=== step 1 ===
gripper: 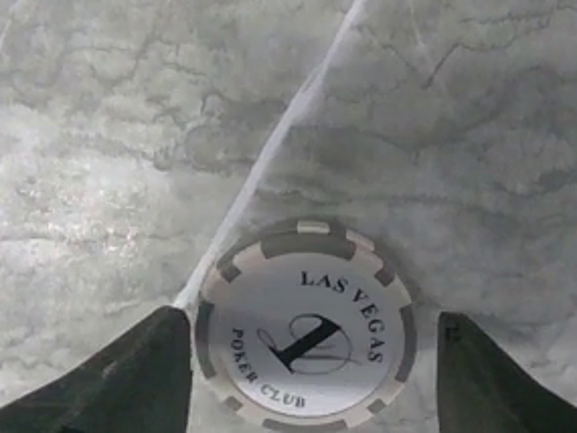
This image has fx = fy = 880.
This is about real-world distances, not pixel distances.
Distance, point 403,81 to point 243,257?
41 mm
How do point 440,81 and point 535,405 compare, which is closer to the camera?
Point 535,405
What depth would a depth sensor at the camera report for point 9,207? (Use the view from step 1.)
160 mm
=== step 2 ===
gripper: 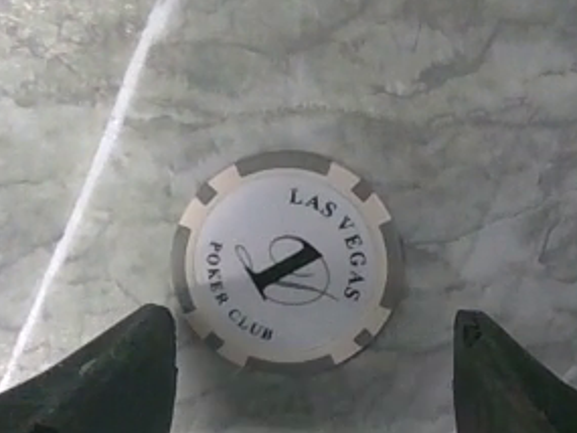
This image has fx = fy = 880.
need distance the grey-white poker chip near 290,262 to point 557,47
59 mm
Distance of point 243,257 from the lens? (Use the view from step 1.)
152 mm
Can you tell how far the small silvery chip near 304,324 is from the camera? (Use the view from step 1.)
150 mm
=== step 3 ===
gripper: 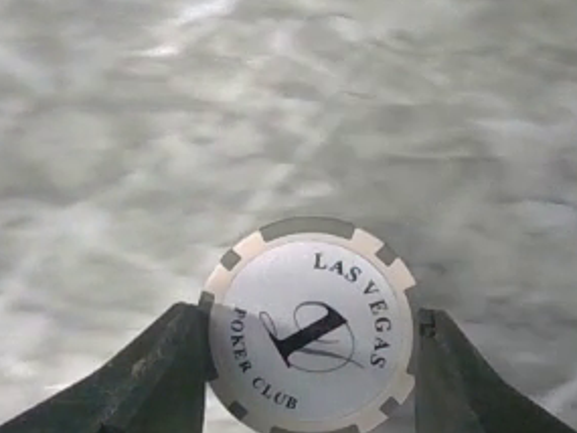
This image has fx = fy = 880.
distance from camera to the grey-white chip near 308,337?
151 mm
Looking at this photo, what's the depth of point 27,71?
190 mm
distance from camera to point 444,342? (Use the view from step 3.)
122 mm
